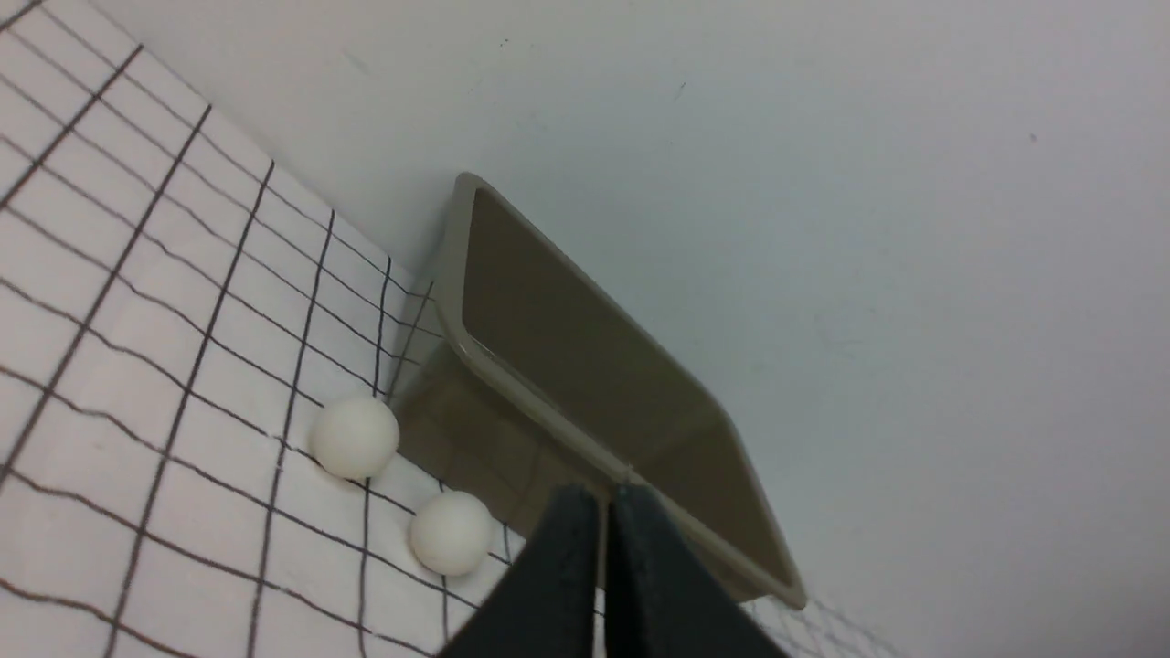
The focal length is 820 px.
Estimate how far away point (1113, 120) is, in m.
0.58
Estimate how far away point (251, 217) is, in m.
0.49
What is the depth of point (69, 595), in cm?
26.8
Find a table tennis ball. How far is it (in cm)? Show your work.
Position in the image: (355, 426)
Edges: (310, 437), (398, 437)
Size in pixels = 398 - 310 = 88 px
Physical size ~ 4.1 cm
Distance from the camera = focal length * physical size / size in pixels = 820 * 4.1 / 88 = 38.2 cm
